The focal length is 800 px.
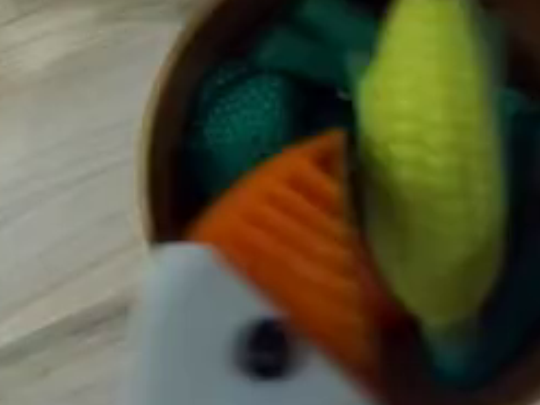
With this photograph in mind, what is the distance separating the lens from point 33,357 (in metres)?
0.278

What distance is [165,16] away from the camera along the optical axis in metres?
0.275

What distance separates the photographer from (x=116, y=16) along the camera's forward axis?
274mm

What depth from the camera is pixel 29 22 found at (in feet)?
0.897

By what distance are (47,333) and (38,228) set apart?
1.46 inches

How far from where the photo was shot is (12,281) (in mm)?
277

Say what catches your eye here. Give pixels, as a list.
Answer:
- bucket (204, 51)
- vegetable (433, 147)

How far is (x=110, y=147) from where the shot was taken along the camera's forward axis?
275mm

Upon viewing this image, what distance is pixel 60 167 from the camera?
27.5cm

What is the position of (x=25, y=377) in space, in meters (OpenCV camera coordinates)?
(-0.086, 0.062, 0.279)

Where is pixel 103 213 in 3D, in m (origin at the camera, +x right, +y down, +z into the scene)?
(-0.058, 0.004, 0.277)

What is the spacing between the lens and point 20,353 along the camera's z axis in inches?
10.95
